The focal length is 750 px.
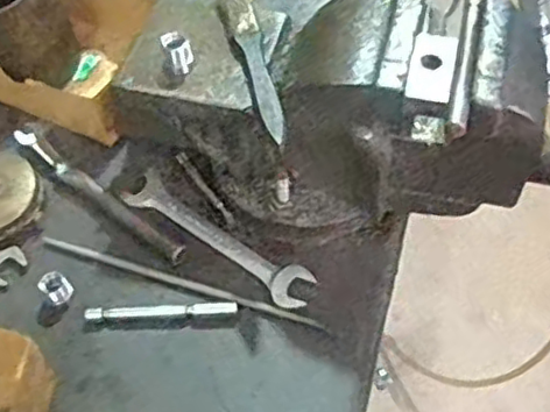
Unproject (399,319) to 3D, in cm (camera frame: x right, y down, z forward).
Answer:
(19.6, 18.0, 118.0)

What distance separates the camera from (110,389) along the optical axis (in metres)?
0.506

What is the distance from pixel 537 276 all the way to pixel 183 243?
0.756 m

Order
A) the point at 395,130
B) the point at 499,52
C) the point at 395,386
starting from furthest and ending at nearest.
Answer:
the point at 395,386
the point at 395,130
the point at 499,52

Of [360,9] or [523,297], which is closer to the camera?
[360,9]

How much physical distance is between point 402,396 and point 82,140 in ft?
2.227

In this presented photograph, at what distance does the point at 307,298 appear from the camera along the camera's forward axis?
53.0cm

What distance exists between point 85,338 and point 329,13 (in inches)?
11.20

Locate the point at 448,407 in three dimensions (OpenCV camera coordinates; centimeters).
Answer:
(25.0, 29.2, 107.6)

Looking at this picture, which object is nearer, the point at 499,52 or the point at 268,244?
the point at 499,52

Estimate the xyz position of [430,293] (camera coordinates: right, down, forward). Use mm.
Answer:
(243, 138, 1167)

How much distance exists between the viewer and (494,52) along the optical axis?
45.7 cm

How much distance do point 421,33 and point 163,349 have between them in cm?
27.4

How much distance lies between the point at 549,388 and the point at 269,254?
0.686 m

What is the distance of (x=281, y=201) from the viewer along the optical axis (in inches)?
21.66

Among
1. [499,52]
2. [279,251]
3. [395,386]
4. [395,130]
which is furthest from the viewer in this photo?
[395,386]

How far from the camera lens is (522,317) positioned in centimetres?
114.2

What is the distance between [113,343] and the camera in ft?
1.717

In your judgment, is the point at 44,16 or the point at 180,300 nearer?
the point at 180,300

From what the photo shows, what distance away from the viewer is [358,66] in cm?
46.0

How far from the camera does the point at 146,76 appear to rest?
51.6cm

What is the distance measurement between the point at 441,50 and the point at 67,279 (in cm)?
30.7

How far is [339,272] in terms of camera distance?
0.544m
